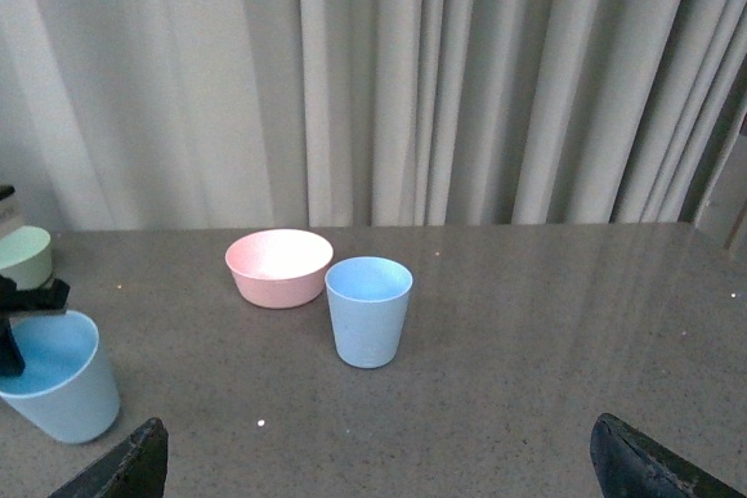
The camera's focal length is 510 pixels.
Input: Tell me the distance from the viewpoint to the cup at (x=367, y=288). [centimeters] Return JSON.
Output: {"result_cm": 49.7}
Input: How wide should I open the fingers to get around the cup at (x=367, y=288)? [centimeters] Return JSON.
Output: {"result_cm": 6.8}
